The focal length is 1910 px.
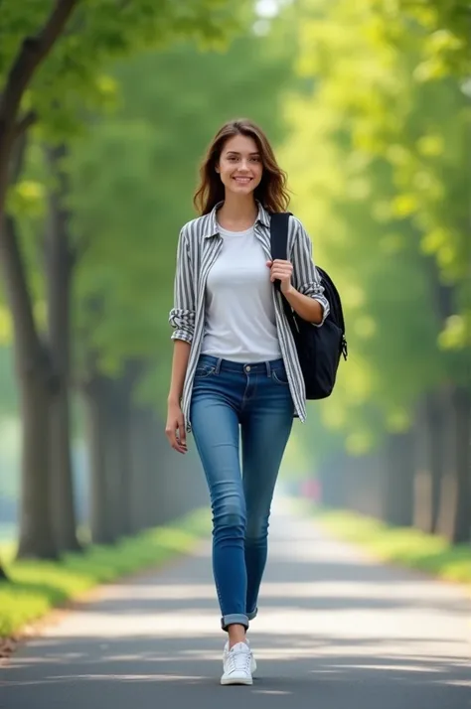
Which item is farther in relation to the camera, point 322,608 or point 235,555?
point 322,608

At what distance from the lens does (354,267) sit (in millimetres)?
31656

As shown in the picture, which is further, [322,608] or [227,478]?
[322,608]

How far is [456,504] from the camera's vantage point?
31656 millimetres

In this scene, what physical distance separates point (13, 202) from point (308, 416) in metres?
48.6

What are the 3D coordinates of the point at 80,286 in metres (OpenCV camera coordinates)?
(-2.37, -1.04, 29.20)

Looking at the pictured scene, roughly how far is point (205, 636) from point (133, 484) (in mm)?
29126

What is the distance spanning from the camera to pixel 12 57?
51.7ft

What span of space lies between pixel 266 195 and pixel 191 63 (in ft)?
62.0

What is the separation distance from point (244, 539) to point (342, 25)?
1916cm

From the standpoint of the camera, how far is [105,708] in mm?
6992

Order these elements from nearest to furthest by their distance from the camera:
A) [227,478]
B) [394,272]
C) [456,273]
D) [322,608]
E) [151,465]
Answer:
[227,478] < [322,608] < [456,273] < [394,272] < [151,465]

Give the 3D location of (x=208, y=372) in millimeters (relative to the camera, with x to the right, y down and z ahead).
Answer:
(-110, 74, 7648)

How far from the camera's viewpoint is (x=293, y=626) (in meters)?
12.7

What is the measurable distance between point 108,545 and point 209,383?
2586cm

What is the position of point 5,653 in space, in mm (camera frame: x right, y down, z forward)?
(-1229, 1600, 10188)

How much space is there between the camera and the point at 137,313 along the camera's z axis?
1208 inches

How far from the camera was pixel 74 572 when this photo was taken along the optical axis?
71.5ft

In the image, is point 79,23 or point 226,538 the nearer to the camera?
point 226,538

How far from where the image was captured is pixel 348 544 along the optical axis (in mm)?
40156

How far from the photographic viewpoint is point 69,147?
2539 cm

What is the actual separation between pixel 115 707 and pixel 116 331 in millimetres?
23526

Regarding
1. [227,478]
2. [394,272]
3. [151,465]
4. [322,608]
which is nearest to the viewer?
[227,478]
